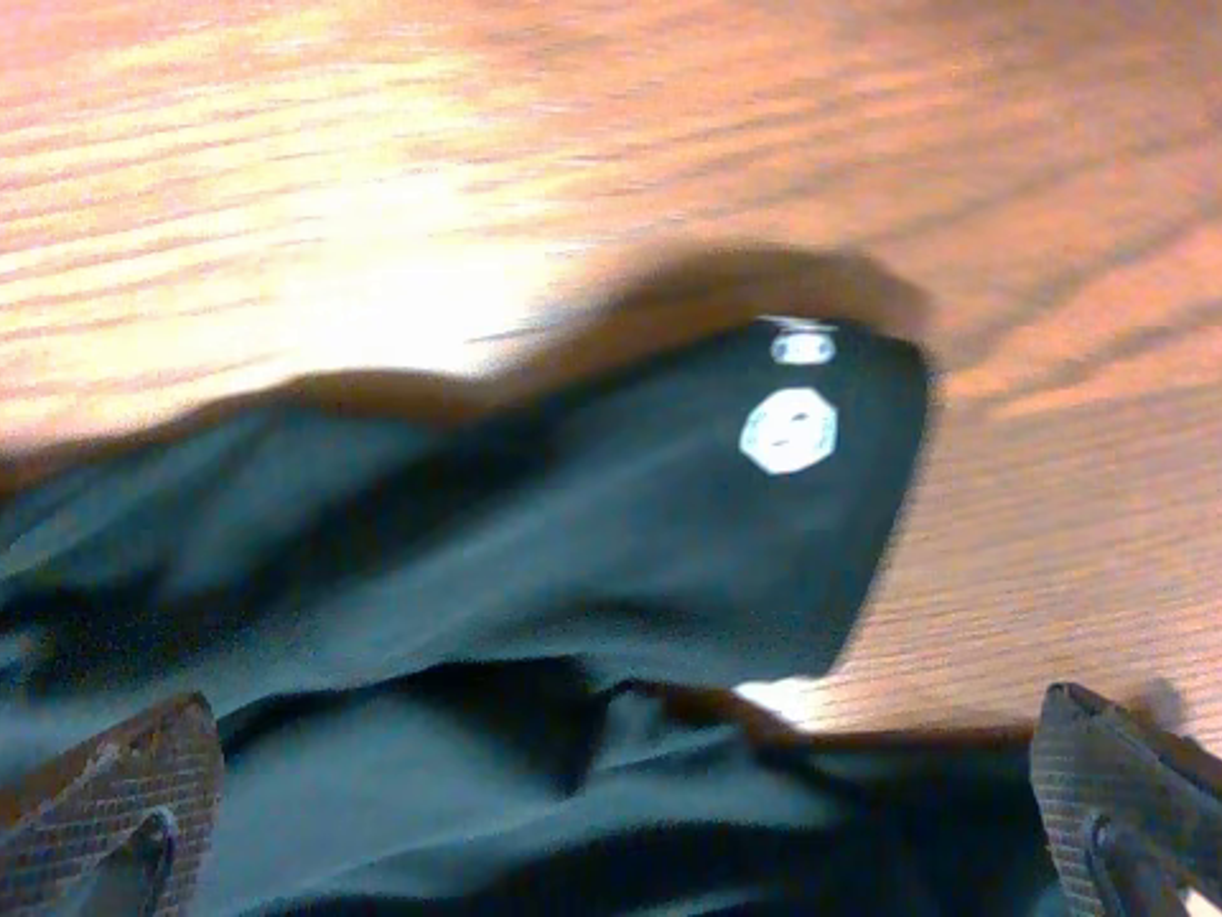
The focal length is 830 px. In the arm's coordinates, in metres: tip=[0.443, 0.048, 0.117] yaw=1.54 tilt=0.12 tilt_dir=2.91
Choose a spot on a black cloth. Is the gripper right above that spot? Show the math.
Black cloth: at (426, 594)
Where the gripper would land: (610, 478)
Offset right in the image ≈ -0.042 m
Offset up in the image ≈ -0.027 m
Image right, in the arm's axes = (cos(yaw), sin(yaw)) = (cos(1.54), sin(1.54)) = (0.031, 1.000)
Image up, in the arm's axes = (-sin(yaw), cos(yaw)) = (-1.000, 0.031)
Move = offset right · image right + offset up · image up = -0.042 · (0.031, 1.000) + (-0.027) · (-1.000, 0.031) = (0.026, -0.043) m
Goal = tip + move = (0.443, 0.048) + (0.026, -0.043) = (0.469, 0.005) m
Length of the move = √(0.026² + (-0.043)²) = 0.050 m
Lined up (within 0.02 m)? 0.050 ≥ 0.02, so no
